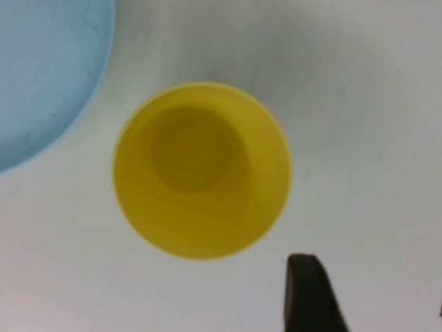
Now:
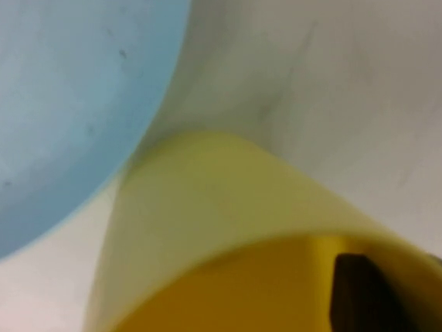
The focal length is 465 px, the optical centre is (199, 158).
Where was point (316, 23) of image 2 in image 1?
[275, 54]
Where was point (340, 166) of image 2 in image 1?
[306, 140]
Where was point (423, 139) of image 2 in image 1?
[357, 119]
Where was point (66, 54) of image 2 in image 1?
[138, 82]
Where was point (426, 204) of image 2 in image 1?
[370, 164]
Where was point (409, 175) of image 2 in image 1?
[354, 144]
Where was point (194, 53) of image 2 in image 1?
[208, 77]
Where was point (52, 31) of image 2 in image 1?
[131, 70]
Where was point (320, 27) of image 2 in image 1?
[278, 56]
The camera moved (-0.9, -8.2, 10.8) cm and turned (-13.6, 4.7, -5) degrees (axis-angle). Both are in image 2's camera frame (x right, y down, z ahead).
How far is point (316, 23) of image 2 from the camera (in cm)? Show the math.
Same point in image 1: (275, 54)
Lens distortion: small
Corrected for the turn = (275, 54) rotated by (13.6, -4.7, 5) degrees = (255, -63)
Shift in y = -63 − 23 = -86 px
Pixels from centre = -63 − 158 = -221 px
Depth = (focal length × move down − pixels from centre × move ahead) / shift = (465 × (-8.2) − (-221) × 10.8) / (-86) = (-3813 − (-2386.8)) / (-86) = -1426.2 / (-86) = 16.6 cm
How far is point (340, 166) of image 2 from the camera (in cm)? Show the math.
Same point in image 1: (306, 140)
Lens distortion: small
Corrected for the turn = (306, 140) rotated by (13.6, -4.7, 5) degrees = (276, 36)
Shift in y = 36 − 166 = -130 px
Pixels from centre = 36 − 158 = -122 px
Depth = (focal length × move down − pixels from centre × move ahead) / shift = (465 × (-8.2) − (-122) × 10.8) / (-130) = (-3813 − (-1317.6)) / (-130) = -2495.4 / (-130) = 19.2 cm
